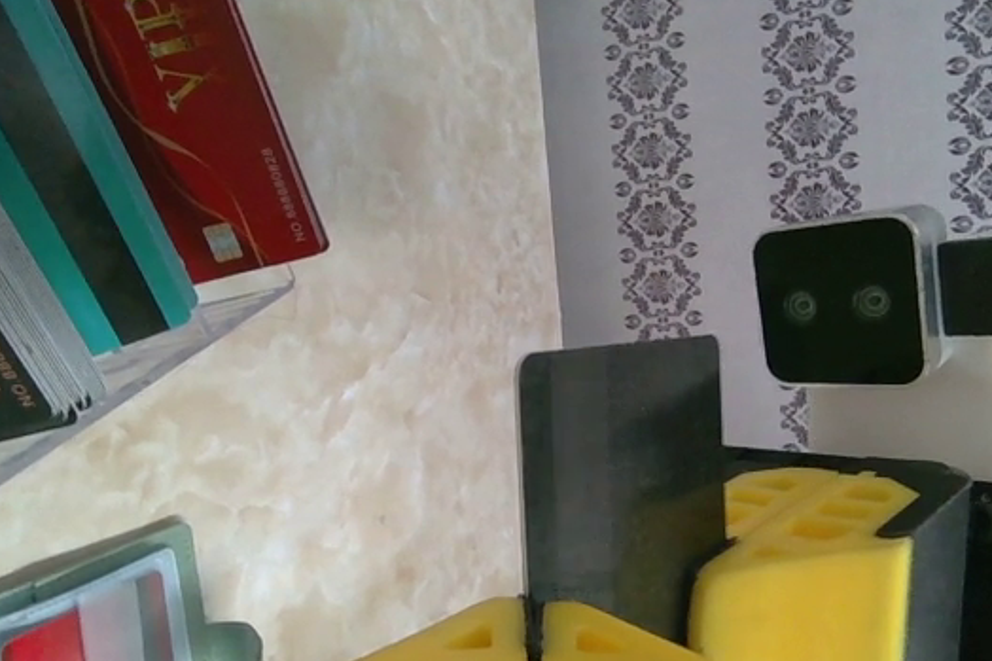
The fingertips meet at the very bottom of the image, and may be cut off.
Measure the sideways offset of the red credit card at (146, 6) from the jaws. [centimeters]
left: 9.8 centimeters

